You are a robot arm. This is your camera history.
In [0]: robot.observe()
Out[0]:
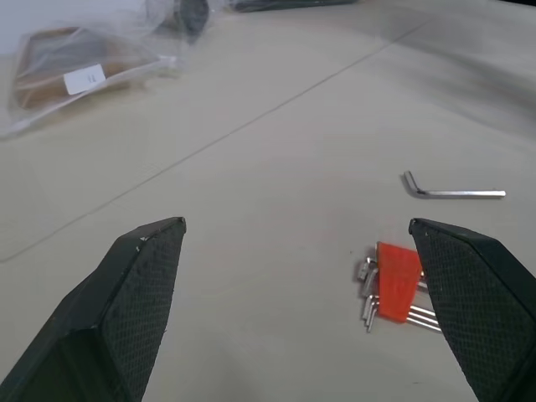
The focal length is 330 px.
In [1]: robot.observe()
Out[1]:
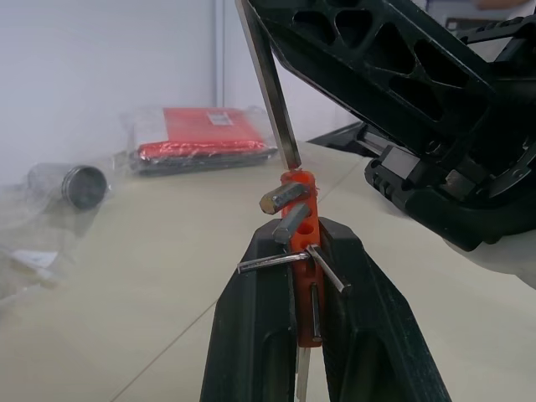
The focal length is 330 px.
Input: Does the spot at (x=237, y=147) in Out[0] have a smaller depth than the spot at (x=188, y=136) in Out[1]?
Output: Yep.
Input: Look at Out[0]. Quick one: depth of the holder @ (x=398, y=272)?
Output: ~7.6 inches.
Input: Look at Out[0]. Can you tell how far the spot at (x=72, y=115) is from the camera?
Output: ~13.3 inches.
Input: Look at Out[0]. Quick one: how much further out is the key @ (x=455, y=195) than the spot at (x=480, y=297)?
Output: ~6.8 inches.
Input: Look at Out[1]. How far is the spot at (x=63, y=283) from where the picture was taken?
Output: ~12.3 inches.
